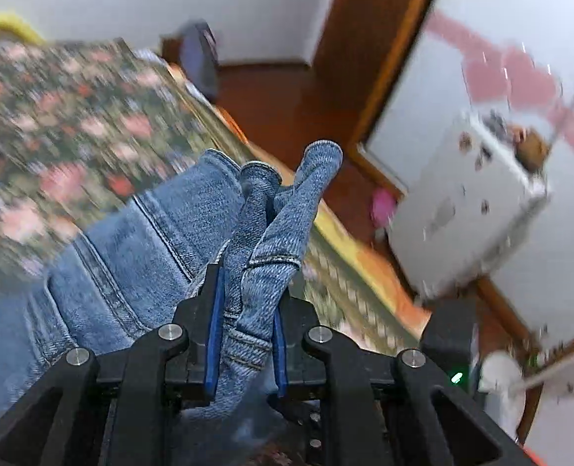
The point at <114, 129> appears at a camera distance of 15.2in.
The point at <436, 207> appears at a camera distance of 36.3in.
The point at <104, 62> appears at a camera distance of 18.8in.
